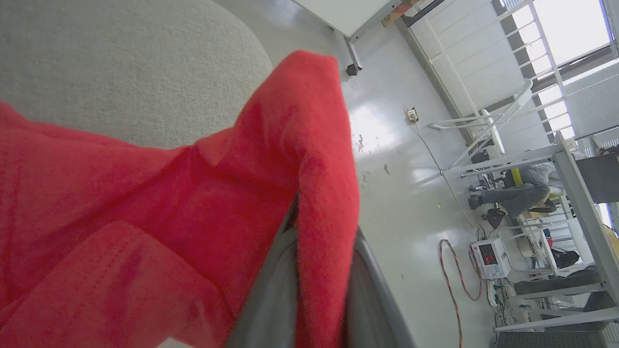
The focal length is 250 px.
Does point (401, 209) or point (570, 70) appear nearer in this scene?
point (401, 209)

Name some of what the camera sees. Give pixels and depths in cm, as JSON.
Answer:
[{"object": "seated person", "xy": [519, 192], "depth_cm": 219.2}]

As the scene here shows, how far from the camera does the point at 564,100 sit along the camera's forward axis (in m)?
2.489

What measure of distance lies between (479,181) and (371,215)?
6.759 feet

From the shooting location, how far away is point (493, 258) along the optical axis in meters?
1.903

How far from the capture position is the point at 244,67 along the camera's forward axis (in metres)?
0.268

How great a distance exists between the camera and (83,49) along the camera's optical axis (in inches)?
5.94

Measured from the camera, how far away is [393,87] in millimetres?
1747

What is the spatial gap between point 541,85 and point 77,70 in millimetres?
3606

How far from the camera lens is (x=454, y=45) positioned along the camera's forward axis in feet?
8.294

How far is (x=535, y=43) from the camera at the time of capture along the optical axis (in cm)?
229.9

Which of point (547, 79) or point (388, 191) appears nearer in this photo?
point (388, 191)

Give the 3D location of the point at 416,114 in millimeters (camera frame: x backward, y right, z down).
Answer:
(-1866, 814, -449)

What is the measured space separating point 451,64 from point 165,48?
3.144 m

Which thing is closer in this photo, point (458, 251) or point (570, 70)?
point (458, 251)

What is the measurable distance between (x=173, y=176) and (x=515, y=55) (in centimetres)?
336.4

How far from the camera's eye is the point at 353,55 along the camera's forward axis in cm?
123.3

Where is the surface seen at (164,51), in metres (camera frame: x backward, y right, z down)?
(-0.195, -0.117, -0.099)
